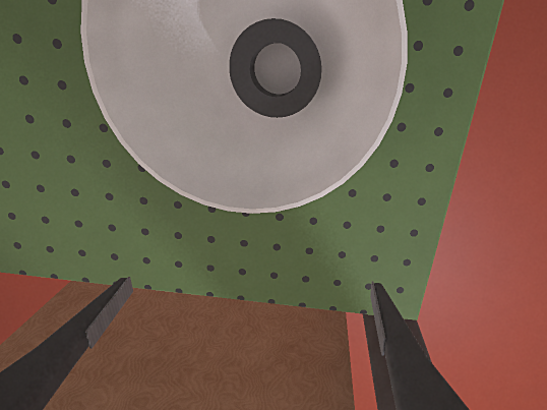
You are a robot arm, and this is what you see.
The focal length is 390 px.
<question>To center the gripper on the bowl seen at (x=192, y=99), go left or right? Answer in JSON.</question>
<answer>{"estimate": "left"}</answer>
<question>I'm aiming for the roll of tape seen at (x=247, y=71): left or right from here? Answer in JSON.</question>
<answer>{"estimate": "left"}</answer>
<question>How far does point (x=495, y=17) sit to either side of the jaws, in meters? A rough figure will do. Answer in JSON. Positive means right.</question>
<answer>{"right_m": 0.14}</answer>
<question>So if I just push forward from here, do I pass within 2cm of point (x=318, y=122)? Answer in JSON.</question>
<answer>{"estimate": false}</answer>
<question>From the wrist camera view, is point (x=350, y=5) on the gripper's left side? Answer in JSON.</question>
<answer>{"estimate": false}</answer>
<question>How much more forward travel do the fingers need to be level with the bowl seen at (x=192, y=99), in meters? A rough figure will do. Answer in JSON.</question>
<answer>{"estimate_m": 0.15}</answer>
